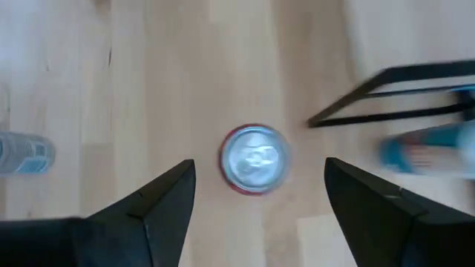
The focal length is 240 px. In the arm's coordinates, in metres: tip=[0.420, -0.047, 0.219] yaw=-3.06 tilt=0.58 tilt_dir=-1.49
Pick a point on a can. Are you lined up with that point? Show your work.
Can: at (254, 159)
Where the gripper would land: (249, 180)
Offset right in the picture ≈ 0.005 m
Offset up in the picture ≈ 0.018 m
Picture right, in the arm's axes = (cos(yaw), sin(yaw)) = (cos(-3.06), sin(-3.06)) = (-0.997, -0.082)
Picture up, in the arm's axes = (-sin(yaw), cos(yaw)) = (0.082, -0.997)
Move = offset right × picture right + offset up × picture up = 0.005 × (-0.997, -0.082) + 0.018 × (0.082, -0.997) = (-0.004, -0.018) m
New position = tip + move = (0.420, -0.047) + (-0.004, -0.018) = (0.416, -0.065) m
Length of the move = √((-0.004)² + (-0.018)²) = 0.018 m
Lined up (within 0.02 m)? 0.018 < 0.02, so yes
